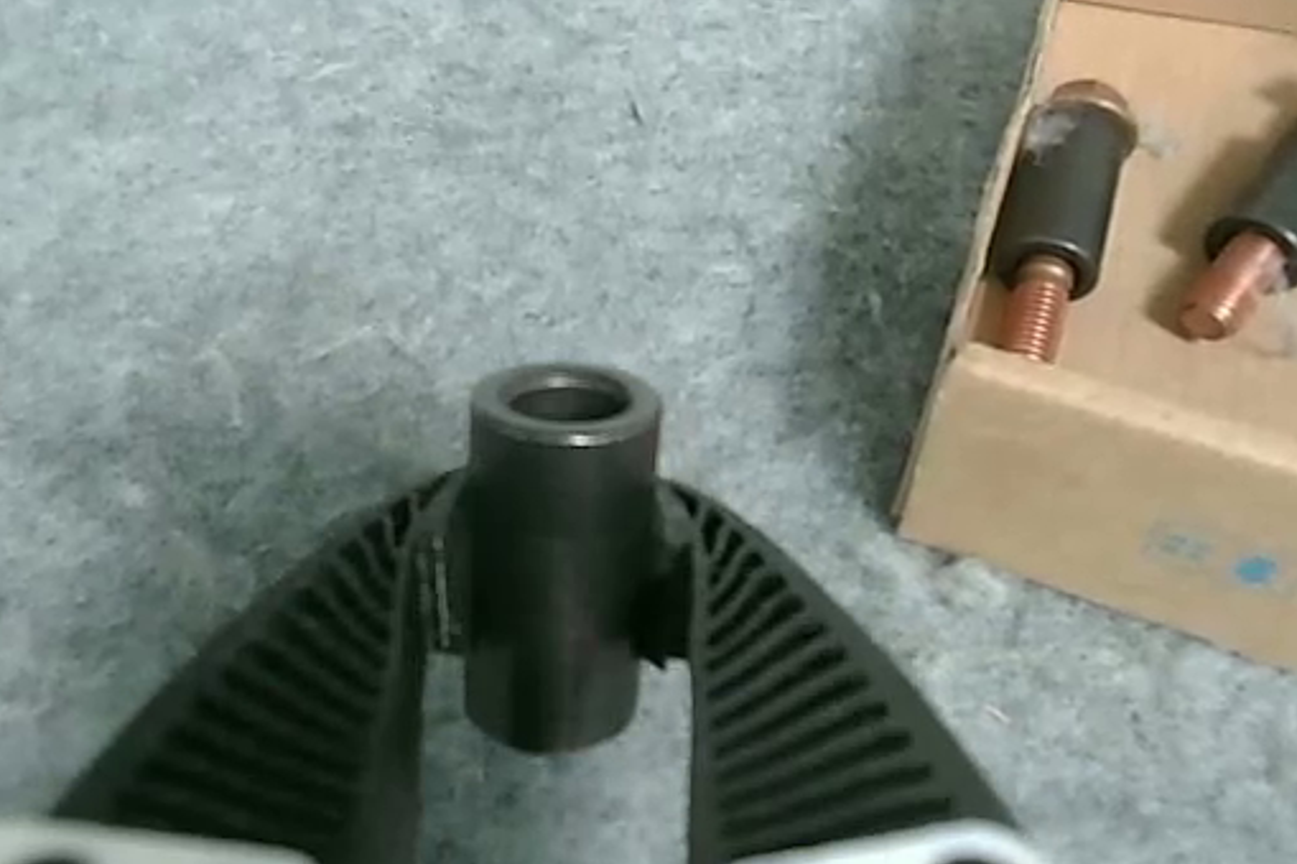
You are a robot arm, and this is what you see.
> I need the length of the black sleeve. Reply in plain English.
It comes to about 1.6 inches.
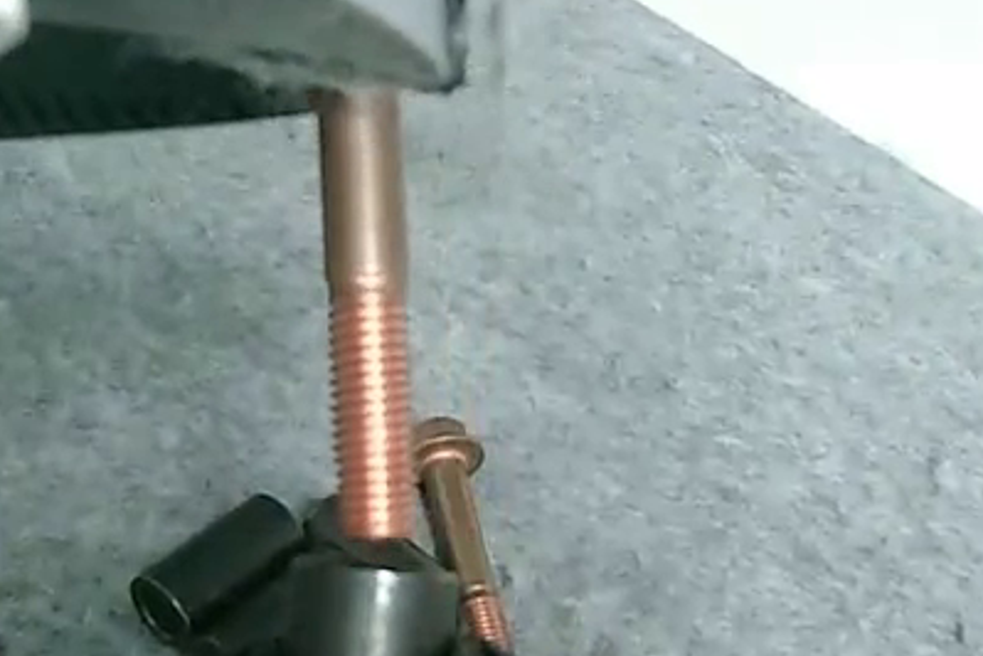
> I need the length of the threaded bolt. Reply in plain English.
It comes to about 1.9 inches.
